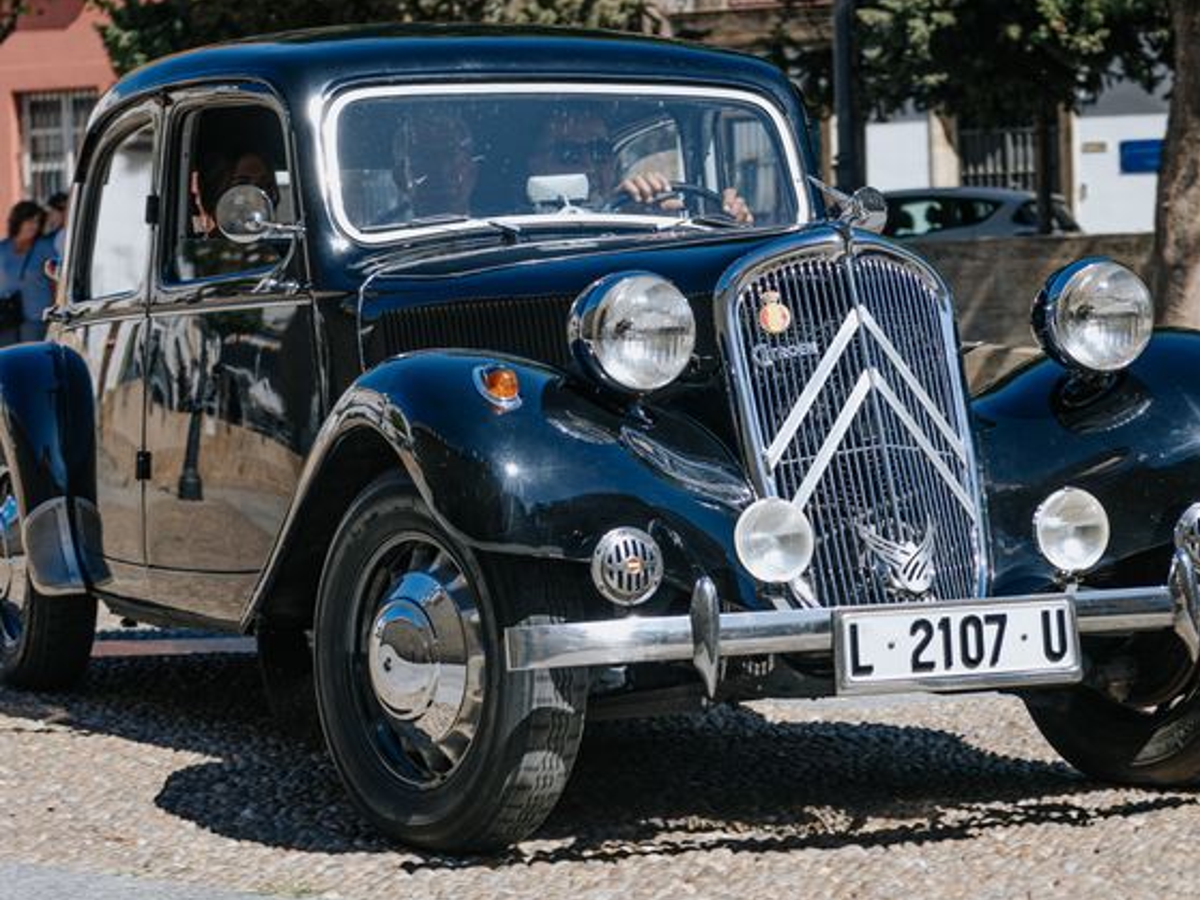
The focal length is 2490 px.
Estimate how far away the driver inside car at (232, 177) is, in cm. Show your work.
Edges: (193, 206), (275, 180)
Actual size ≈ 24.3 cm
Size in pixels = sqrt((275 - 193)^2 + (206 - 180)^2) = 86 px
Depth = focal length * actual size / size in pixels = 2490 * 24.3 / 86 = 703.6 cm
